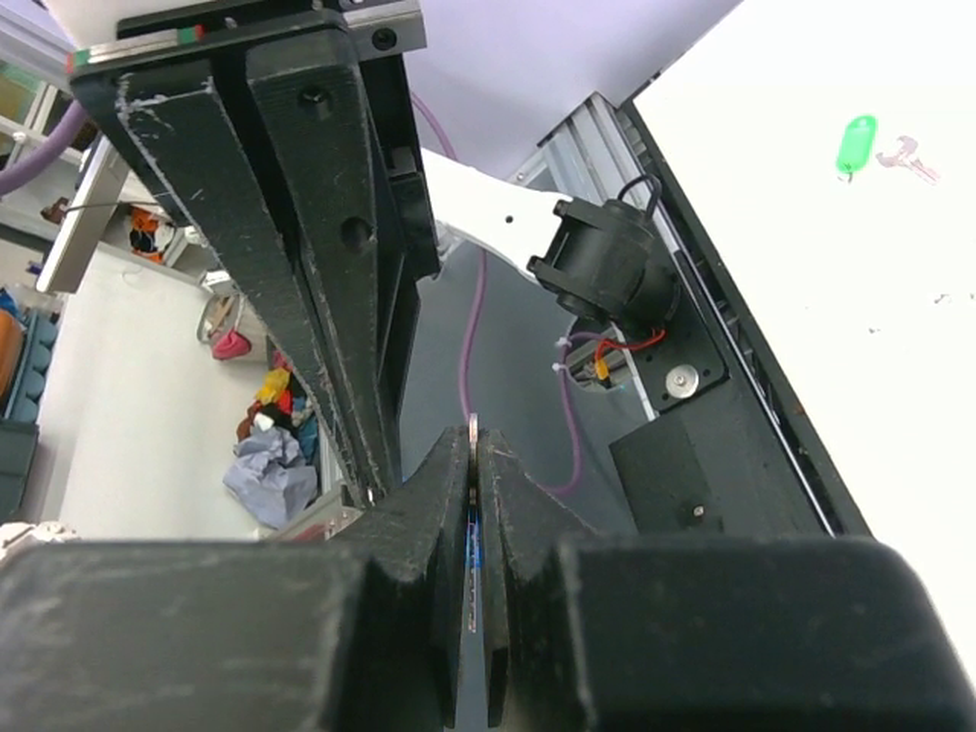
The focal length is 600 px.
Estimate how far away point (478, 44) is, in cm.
61.7
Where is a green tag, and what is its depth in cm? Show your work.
Location: (859, 136)
Edges: (849, 173), (864, 115)
Size in the image = √((864 - 849)² + (173 - 115)²) = 60 px
True size ≈ 4.8 cm
Depth = focal length · true size / size in the image = 600 · 4.8 / 60 = 48.0 cm
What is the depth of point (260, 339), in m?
2.639
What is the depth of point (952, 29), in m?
0.439
